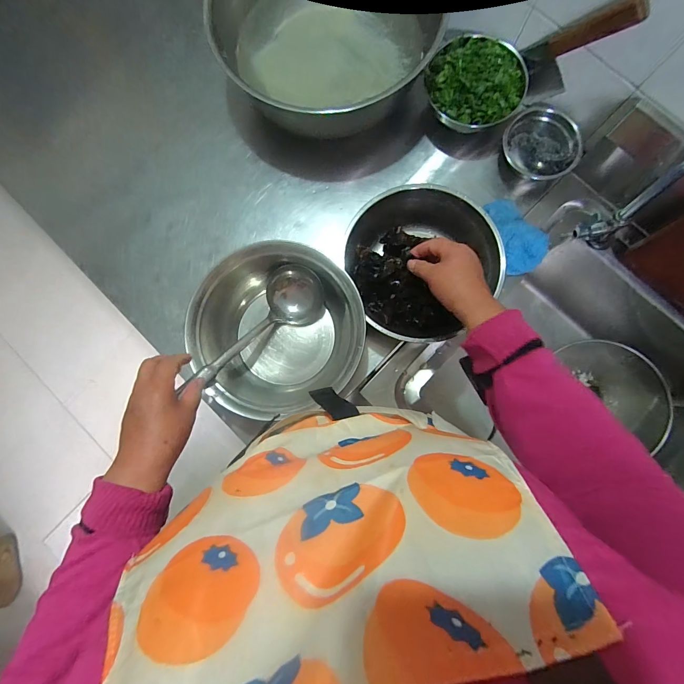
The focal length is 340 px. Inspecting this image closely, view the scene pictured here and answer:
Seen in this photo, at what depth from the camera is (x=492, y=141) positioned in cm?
64.6

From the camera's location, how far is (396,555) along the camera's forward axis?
0.559 ft

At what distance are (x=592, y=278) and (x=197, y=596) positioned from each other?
2.934 ft

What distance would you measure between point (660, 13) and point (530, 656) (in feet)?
2.290

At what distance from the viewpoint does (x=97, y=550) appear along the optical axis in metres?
0.311

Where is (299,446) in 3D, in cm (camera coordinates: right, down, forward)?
(-3.7, 9.2, 29.7)

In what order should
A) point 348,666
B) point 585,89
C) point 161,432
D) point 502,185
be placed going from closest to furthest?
point 348,666, point 161,432, point 585,89, point 502,185

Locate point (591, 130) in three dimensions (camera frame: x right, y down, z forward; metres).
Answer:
(0.415, -0.352, 0.559)

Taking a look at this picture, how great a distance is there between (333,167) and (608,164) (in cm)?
51.1

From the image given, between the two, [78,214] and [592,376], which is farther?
[592,376]

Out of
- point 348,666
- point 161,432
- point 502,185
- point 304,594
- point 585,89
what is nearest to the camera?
point 348,666

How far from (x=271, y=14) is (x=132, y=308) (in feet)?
1.881

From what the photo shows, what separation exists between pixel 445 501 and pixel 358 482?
0.183ft

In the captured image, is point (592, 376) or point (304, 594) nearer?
point (304, 594)

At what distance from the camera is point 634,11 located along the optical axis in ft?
1.382

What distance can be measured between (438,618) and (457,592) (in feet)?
0.062

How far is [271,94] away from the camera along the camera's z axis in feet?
1.992

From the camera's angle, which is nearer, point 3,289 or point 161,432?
point 161,432

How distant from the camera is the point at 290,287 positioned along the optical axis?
1.854ft

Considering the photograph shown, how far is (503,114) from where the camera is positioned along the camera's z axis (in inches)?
21.81

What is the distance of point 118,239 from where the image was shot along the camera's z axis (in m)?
0.640

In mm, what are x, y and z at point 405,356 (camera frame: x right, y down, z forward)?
(112, 26, 594)

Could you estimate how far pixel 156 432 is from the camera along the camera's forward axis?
14.59 inches
